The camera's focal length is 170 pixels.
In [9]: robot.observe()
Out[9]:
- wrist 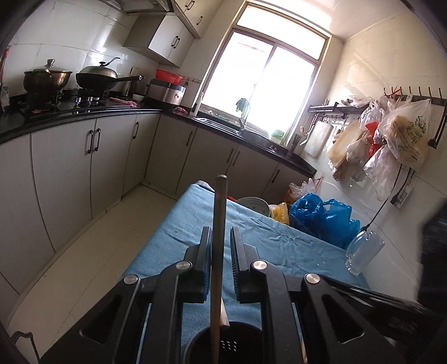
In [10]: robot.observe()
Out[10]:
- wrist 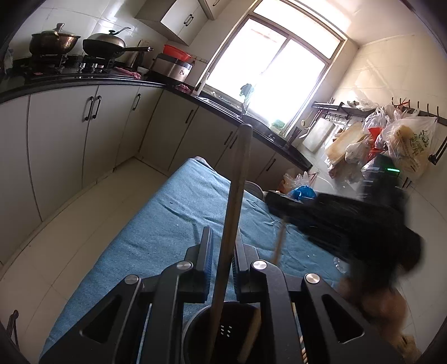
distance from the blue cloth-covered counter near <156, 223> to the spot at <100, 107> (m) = 0.83
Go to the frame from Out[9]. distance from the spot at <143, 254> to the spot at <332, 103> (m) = 1.95
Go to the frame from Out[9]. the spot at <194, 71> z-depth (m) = 1.61
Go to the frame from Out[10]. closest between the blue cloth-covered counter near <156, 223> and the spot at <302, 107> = blue cloth-covered counter near <156, 223>
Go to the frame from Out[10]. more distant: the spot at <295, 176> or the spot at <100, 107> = spot at <295, 176>
